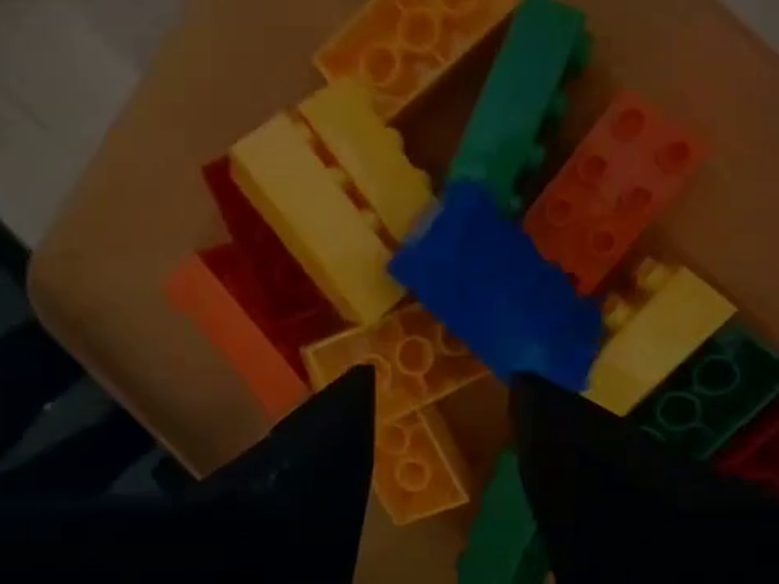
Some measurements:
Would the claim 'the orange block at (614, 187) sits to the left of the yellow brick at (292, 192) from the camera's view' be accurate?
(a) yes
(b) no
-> (b) no
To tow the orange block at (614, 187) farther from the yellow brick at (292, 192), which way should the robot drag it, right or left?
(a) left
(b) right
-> (b) right
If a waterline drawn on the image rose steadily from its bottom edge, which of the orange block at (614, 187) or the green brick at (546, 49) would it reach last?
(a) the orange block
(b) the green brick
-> (b) the green brick
